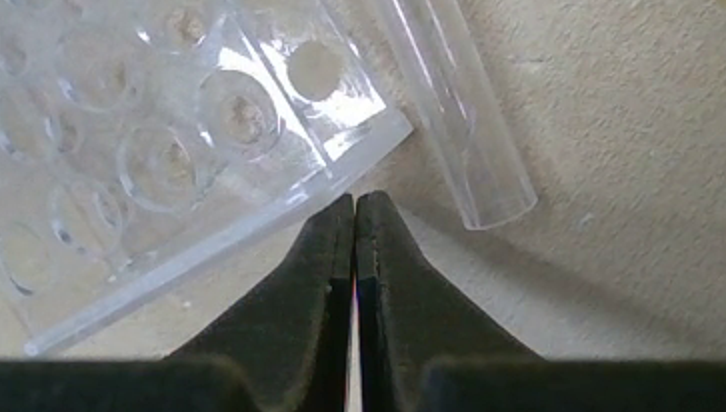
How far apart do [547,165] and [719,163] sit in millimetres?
27

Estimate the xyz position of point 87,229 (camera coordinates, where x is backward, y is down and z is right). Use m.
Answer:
(-0.193, 0.005, -0.061)

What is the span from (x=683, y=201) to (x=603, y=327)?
1.09 inches

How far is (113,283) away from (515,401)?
173 mm

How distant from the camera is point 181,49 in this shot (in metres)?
0.165

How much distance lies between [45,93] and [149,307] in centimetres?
5.2

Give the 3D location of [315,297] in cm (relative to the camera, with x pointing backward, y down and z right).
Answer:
(-9.7, 1.0, -0.5)

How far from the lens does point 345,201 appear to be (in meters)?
0.137

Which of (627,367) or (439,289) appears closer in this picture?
(627,367)

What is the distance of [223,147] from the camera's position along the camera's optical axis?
17.0 centimetres

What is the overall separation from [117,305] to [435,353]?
0.432 ft

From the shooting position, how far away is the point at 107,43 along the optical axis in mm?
171

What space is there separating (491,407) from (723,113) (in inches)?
4.44

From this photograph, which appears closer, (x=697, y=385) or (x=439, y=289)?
(x=697, y=385)

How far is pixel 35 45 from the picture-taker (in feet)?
0.585

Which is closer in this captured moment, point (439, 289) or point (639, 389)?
point (639, 389)

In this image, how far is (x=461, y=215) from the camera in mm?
156

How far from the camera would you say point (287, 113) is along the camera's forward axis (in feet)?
0.530

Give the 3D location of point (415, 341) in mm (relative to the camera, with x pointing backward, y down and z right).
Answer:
(-85, 13, 5)

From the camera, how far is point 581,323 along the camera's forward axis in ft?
0.511

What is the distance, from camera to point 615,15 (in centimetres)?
13.3
